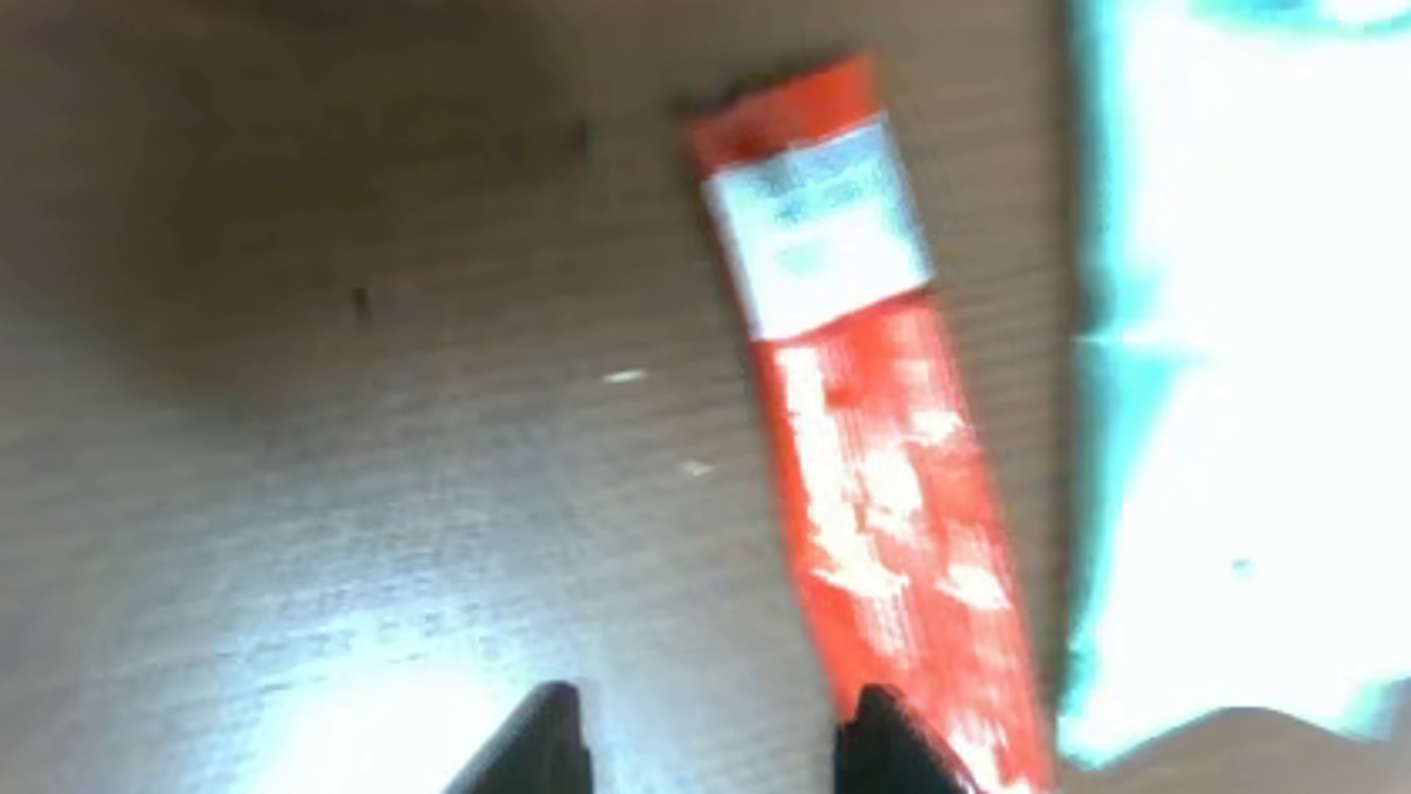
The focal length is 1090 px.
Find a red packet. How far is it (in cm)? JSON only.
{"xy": [889, 504], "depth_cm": 15.5}
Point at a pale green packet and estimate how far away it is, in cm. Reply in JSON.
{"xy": [1345, 85], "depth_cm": 14.8}
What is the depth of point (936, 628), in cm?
16.1
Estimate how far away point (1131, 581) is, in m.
0.17
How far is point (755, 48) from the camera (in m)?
0.15
